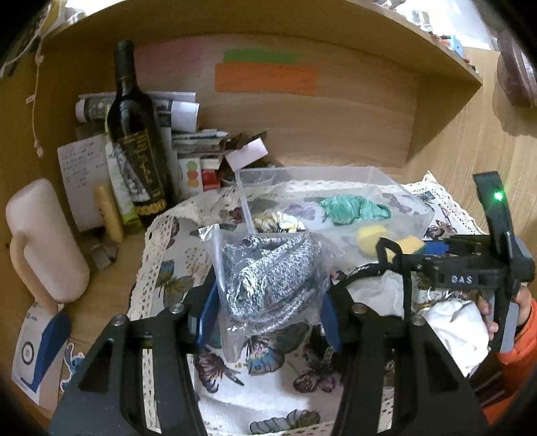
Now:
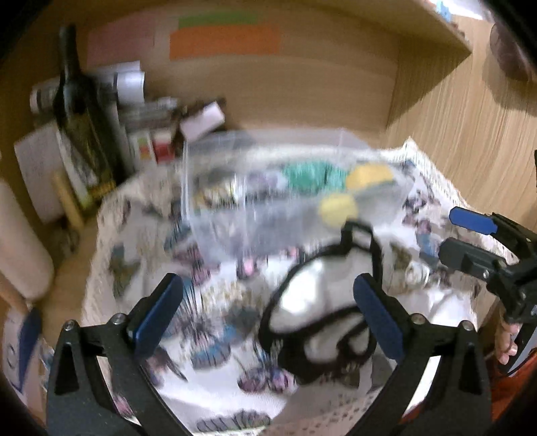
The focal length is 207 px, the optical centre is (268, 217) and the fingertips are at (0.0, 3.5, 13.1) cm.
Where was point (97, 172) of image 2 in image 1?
[149, 189]
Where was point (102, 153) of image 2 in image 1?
[156, 171]
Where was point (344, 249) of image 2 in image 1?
[379, 271]
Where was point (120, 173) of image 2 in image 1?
[170, 193]
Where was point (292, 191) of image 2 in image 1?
[332, 220]
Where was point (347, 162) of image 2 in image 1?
[375, 195]
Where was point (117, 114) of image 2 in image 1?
[170, 136]
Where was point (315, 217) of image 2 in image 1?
[352, 244]
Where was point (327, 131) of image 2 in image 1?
[358, 168]
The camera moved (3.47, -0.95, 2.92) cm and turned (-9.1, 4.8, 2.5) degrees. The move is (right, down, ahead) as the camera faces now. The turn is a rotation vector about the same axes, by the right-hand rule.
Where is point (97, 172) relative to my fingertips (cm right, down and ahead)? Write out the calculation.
Match in image 1: (149, 189)
Lens distortion: too large to triangulate
Depth ≈ 18.3 cm
Right of the camera ≈ -20.8 cm
Down from the camera ≈ -5.5 cm
From the fingertips = (right, down, depth) − fingertips = (-20.8, -5.5, 18.3) − (0.0, 3.5, 13.1) = (-20.8, -9.0, 5.2) cm
Is that point where the fingertips would close? no
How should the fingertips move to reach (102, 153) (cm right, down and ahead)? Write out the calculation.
Match in image 1: (156, 171)
Lens distortion: too large to triangulate
Depth ≈ 17.9 cm
Right of the camera ≈ -19.9 cm
Down from the camera ≈ -7.7 cm
From the fingertips = (right, down, depth) − fingertips = (-19.9, -7.7, 17.9) − (0.0, 3.5, 13.1) = (-19.9, -11.2, 4.8) cm
Is that point where the fingertips would close? no
